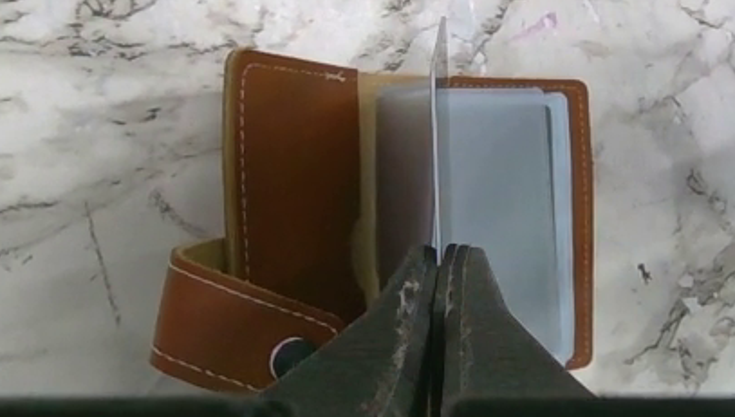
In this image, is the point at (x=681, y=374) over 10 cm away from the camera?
yes
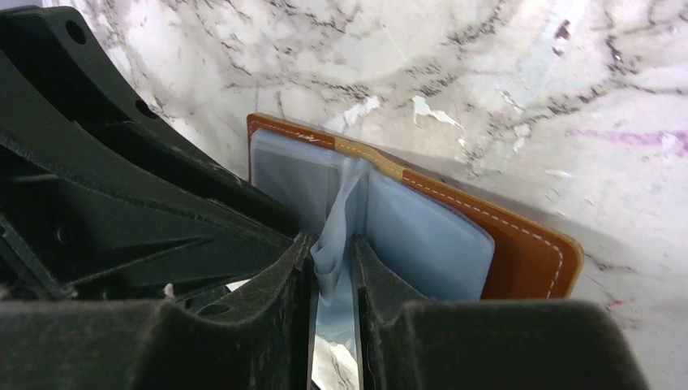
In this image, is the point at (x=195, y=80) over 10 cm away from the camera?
yes
